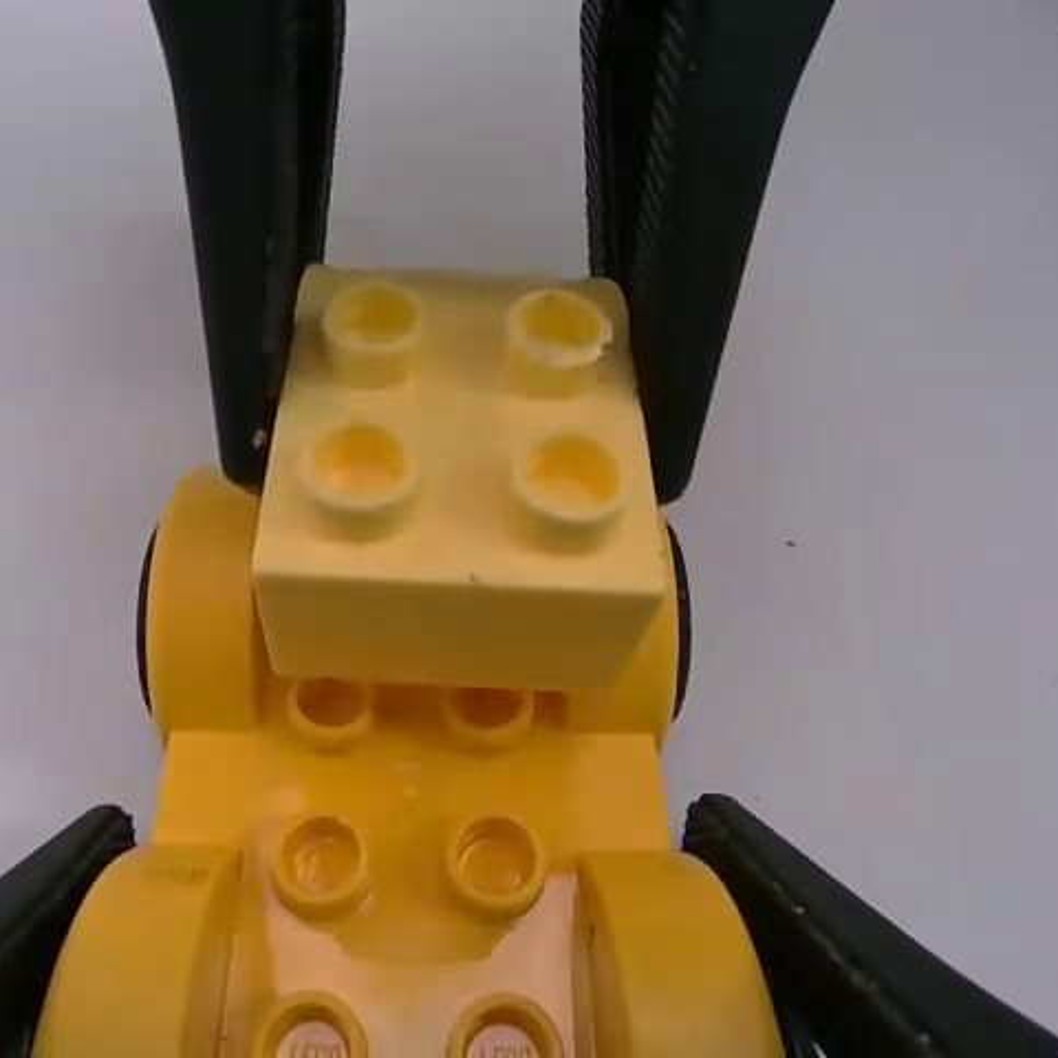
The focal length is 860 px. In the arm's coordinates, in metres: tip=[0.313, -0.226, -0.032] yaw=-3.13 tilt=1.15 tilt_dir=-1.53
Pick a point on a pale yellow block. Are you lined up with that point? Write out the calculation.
Pale yellow block: at (463, 605)
Where the gripper would land if it went straight down: (409, 849)
Offset right in the image ≈ 0.007 m
Offset up in the image ≈ 0.006 m
Image right, in the arm's axes = (cos(yaw), sin(yaw)) = (cos(-3.13), sin(-3.13)) = (-1.000, -0.012)
Image up, in the arm's axes = (-sin(yaw), cos(yaw)) = (0.012, -1.000)
Move = offset right * image right + offset up * image up = 0.007 * (-1.000, -0.012) + 0.006 * (0.012, -1.000) = (-0.007, -0.006) m
New position = tip + move = (0.313, -0.226) + (-0.007, -0.006) = (0.306, -0.232) m
Length of the move = sqrt((-0.007)^2 + (-0.006)^2) = 0.009 m
Lined up (within 0.02 m)? 0.009 < 0.02, so yes
